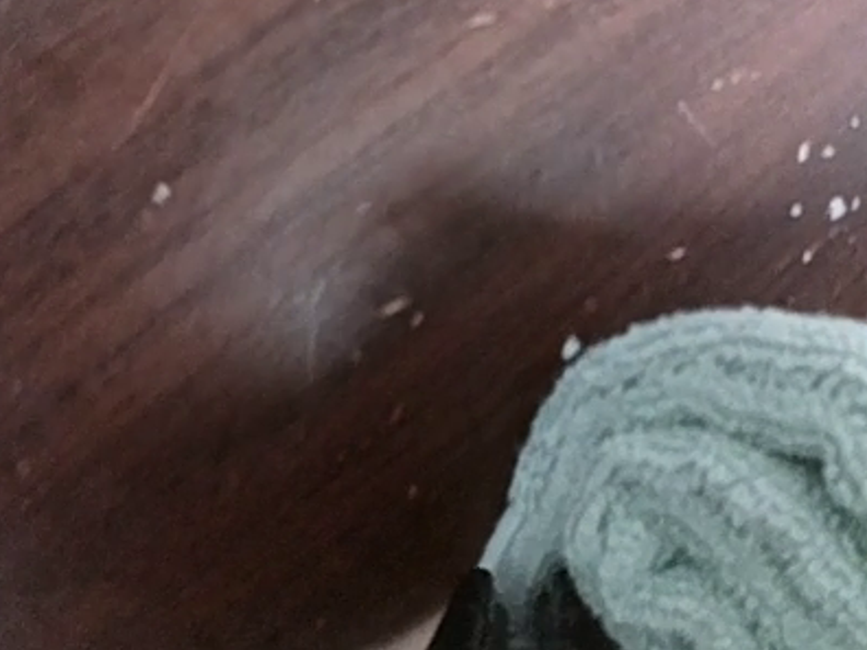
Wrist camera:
**Question:** hmm, the mint green towel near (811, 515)... left of my hand or right?
**Answer:** right

